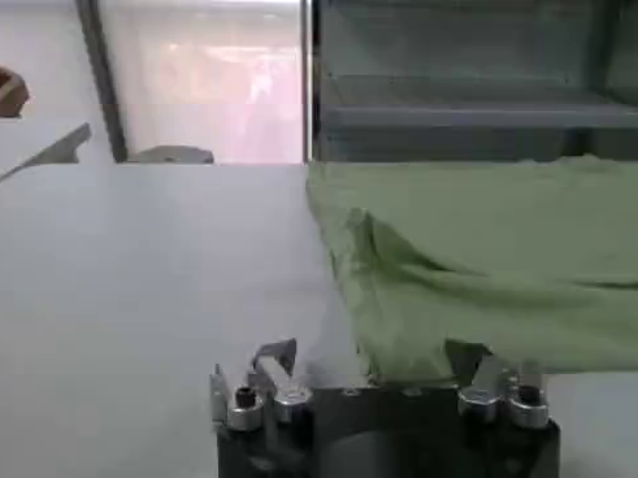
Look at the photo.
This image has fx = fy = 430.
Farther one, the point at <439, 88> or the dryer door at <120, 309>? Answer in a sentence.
This photo doesn't show any dryer door.

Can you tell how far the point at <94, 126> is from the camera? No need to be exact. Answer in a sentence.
The depth of the point at <94, 126> is 1620 mm.

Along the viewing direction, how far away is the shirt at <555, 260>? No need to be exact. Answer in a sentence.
The z-distance from the camera to the shirt at <555, 260> is 327 mm.

